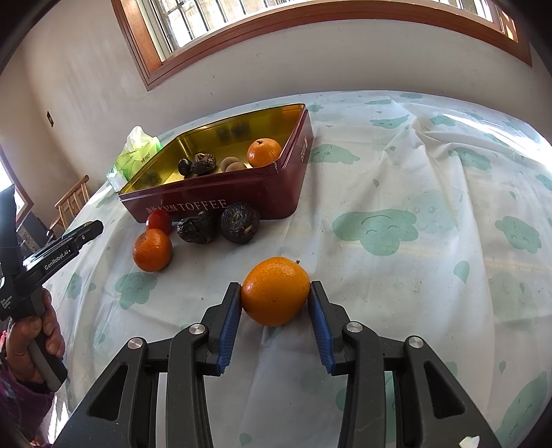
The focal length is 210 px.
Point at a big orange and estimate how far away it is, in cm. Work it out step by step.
Position in the image: (263, 151)
Edge pixels: (247, 160), (278, 143)
Apparent size = sqrt((278 - 247)**2 + (160 - 143)**2) = 35 px
Actual size ~ 3.9 cm
Depth = focal length * actual size / apparent size = 210 * 3.9 / 35 = 23.4 cm
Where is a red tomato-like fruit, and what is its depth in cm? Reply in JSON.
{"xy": [159, 220], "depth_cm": 19.9}
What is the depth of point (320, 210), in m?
0.171
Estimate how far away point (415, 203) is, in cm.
14.8
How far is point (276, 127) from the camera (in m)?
0.288
